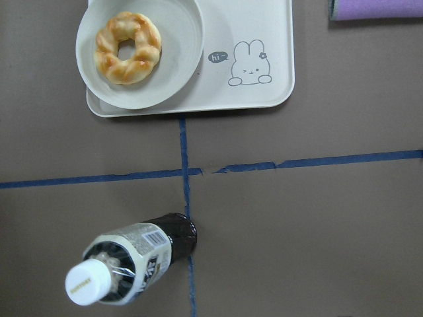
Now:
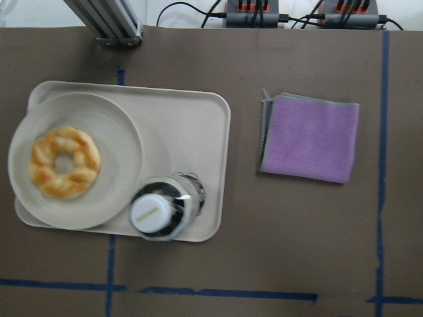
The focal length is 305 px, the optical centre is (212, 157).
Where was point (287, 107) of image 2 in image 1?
out of view
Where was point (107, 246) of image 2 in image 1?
[178, 128]
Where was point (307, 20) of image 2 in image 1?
out of view
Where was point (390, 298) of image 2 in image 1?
out of view
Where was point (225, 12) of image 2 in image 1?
out of view
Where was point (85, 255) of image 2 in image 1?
[157, 142]
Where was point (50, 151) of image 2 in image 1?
[113, 37]
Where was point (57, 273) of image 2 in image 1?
[131, 163]
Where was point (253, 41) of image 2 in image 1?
out of view
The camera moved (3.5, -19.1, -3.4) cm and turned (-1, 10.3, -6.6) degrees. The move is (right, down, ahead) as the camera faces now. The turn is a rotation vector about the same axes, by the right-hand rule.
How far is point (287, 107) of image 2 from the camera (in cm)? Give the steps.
Match in image 1: out of view, so can't triangulate
Depth ≈ 45.2 cm
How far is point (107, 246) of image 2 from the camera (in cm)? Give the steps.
Match in image 1: (178, 128)
Lens distortion: small
Corrected for the turn = (178, 128) rotated by (1, -10.3, 6.6) degrees = (125, 114)
Parallax in y = 114 − 246 = -132 px
Pixels from centre = 114 − 157 = -43 px
Depth = (focal length × move down − pixels from centre × move ahead) ÷ parallax = (305 × (-19.1) − (-43) × (-3.4)) ÷ (-132) = (-5825.5 − 146.2) ÷ (-132) = -5971.7 ÷ (-132) = 45.2 cm
